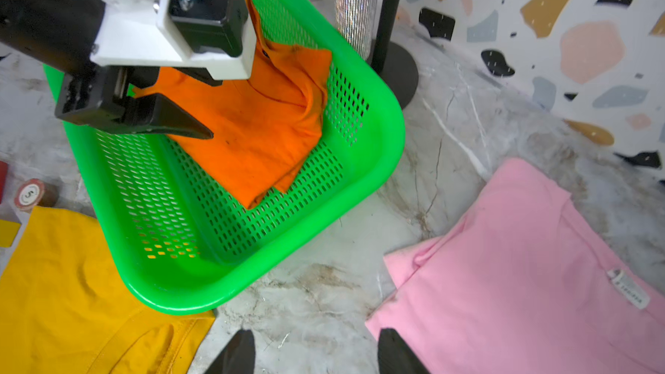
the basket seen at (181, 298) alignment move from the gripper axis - 10 centimetres to the left; 6 centimetres down
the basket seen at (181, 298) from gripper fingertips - 14 centimetres
